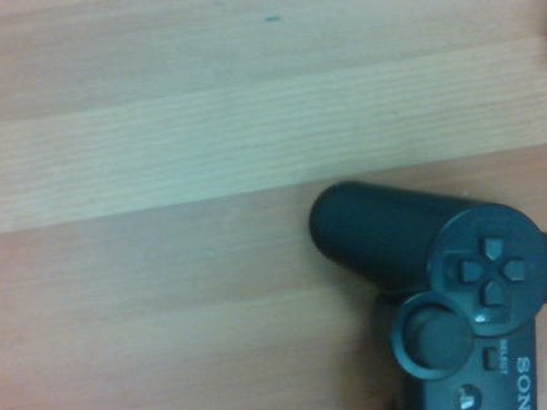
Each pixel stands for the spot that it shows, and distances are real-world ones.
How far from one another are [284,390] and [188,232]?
7.3cm

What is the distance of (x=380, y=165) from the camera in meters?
0.31

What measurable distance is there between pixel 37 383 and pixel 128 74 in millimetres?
126

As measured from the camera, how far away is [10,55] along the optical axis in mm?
306

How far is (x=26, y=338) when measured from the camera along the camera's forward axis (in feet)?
1.00

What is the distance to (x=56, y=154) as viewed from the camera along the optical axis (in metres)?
0.31

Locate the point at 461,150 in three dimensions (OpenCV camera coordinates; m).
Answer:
(0.076, -0.022, 0.311)

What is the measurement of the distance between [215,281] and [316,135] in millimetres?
71

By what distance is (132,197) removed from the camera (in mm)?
307

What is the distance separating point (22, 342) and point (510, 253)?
187 millimetres

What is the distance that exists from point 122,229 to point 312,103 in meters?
0.09

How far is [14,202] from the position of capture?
30.6 cm

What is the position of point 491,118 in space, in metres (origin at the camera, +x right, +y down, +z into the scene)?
(0.089, -0.035, 0.312)

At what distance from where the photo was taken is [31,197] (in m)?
0.31

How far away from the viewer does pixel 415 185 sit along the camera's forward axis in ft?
1.02

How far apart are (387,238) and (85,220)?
0.12 m

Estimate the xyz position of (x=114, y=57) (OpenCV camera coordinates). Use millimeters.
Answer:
(-63, -59, 307)

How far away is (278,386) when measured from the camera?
308 mm
